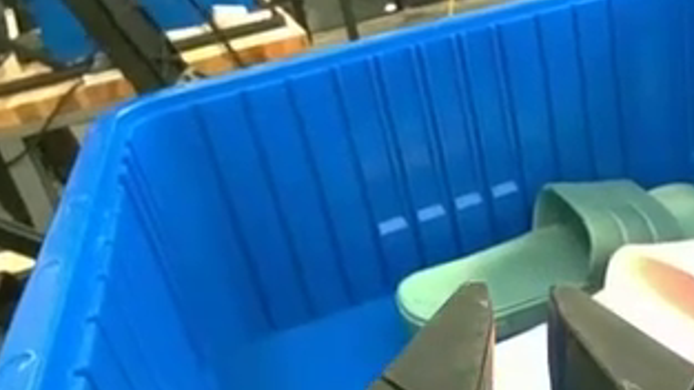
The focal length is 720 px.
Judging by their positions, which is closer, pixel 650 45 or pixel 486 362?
pixel 486 362

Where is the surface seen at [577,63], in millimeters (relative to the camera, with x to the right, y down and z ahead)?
(183, -105, 553)

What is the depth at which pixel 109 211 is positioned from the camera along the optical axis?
35.8cm

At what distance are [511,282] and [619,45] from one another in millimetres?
213

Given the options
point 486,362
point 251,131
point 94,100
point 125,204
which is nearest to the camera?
point 486,362

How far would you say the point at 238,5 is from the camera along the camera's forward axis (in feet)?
6.63

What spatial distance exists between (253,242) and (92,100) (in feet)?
3.91

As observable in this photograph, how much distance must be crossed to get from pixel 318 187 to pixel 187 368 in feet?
0.60

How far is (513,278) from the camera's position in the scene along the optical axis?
51.5cm

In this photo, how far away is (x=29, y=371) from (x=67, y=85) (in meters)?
1.56

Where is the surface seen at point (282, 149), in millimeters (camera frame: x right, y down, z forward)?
(-43, -33, 534)

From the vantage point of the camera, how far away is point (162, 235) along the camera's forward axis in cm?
47.9

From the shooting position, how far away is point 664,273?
0.42 meters

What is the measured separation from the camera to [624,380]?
0.228ft

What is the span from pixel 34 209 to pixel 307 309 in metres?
1.31

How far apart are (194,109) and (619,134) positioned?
13.19 inches

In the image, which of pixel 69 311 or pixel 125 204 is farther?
pixel 125 204

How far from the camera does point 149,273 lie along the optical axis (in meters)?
0.38

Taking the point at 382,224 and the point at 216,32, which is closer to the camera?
the point at 382,224

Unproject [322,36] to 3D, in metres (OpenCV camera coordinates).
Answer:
(-0.145, -1.074, 4.992)

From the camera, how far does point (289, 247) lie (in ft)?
1.83

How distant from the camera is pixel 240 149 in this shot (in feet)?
1.74

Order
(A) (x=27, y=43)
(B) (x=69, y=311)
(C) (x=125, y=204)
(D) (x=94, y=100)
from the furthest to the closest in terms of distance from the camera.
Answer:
(A) (x=27, y=43)
(D) (x=94, y=100)
(C) (x=125, y=204)
(B) (x=69, y=311)
